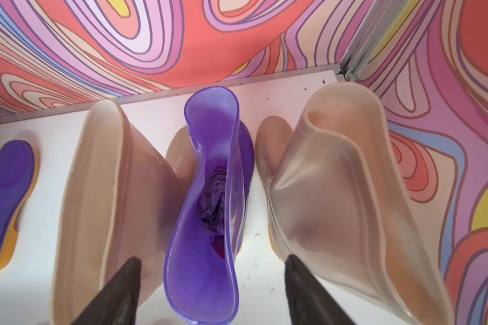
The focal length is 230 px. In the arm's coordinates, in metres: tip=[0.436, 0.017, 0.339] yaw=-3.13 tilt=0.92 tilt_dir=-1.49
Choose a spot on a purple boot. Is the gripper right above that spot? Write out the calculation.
Purple boot: pixel (208, 301)
Where the gripper would land: (222, 265)
Offset right in the image ≈ -0.010 m
Offset up in the image ≈ -0.021 m
Image right, in the arm's axes = (cos(yaw), sin(yaw)) = (cos(-3.13), sin(-3.13)) = (-1.000, -0.012)
Image up, in the arm's axes = (-sin(yaw), cos(yaw)) = (0.012, -1.000)
Move = offset right · image right + offset up · image up = -0.010 · (-1.000, -0.012) + (-0.021) · (0.012, -1.000) = (0.010, 0.021) m
New position = tip + move = (0.436, 0.017) + (0.010, 0.021) = (0.446, 0.038) m
Distance to move = √(0.010² + 0.021²) = 0.023 m
Lined up (within 0.02 m)? 0.023 ≥ 0.02, so no
